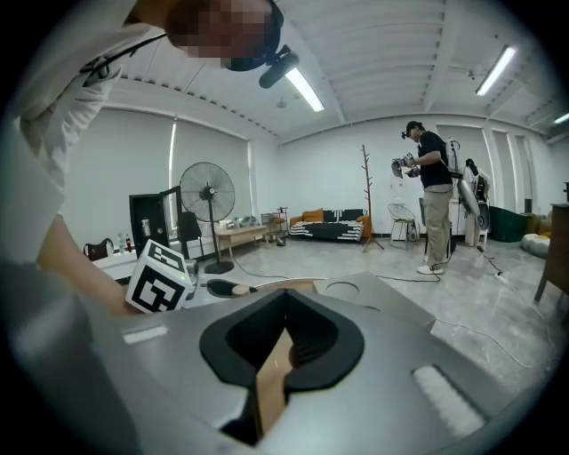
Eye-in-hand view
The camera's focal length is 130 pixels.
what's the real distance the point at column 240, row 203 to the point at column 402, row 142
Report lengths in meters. 3.819 m
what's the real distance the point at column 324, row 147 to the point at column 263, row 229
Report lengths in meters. 2.487 m
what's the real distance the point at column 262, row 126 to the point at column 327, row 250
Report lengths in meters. 3.244 m
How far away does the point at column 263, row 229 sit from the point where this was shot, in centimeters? 245.3 cm
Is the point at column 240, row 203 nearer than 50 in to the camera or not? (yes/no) no
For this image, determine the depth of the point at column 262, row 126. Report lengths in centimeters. 289.0 cm
